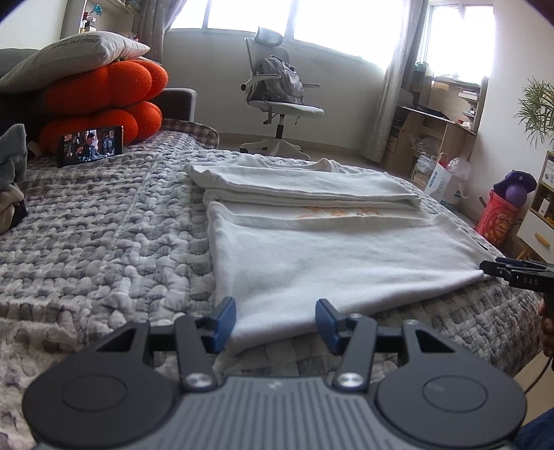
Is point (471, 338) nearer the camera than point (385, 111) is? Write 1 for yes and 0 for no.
1
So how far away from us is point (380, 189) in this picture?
roughly 41.2 centimetres
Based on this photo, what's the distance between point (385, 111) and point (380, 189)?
roughly 232.2 centimetres
